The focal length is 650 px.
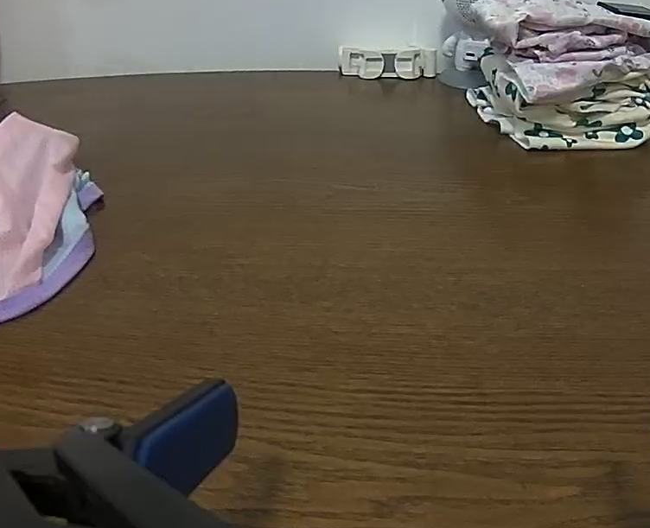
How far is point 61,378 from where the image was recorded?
256mm

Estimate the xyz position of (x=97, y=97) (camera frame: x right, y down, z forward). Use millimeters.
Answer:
(-252, -174, 655)

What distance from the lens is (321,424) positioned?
228 mm

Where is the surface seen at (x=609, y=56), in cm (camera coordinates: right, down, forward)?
(21.7, -16.2, 44.7)

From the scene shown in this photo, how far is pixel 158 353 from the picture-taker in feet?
0.882

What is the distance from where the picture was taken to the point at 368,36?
692mm

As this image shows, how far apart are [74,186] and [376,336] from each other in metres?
0.240

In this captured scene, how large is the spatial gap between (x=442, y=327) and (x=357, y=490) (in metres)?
0.098

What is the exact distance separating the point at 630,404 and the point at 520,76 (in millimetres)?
299

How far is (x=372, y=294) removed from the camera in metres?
0.302

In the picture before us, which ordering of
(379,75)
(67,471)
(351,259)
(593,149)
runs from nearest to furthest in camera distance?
(67,471)
(351,259)
(593,149)
(379,75)

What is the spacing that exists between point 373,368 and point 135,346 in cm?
10.5

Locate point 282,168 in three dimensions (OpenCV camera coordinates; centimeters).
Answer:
(-3.1, -6.6, 44.6)

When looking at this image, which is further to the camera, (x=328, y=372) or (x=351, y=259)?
(x=351, y=259)

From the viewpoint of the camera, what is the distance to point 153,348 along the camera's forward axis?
0.893 feet

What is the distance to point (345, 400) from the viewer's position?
0.783 ft

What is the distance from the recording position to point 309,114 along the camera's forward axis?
555mm

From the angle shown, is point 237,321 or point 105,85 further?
point 105,85

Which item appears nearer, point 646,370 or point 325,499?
point 325,499

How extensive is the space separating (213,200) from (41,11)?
539 millimetres

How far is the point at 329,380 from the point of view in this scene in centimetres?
25.0

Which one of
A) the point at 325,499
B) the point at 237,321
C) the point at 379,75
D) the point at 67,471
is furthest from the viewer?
the point at 379,75

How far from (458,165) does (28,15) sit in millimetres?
635
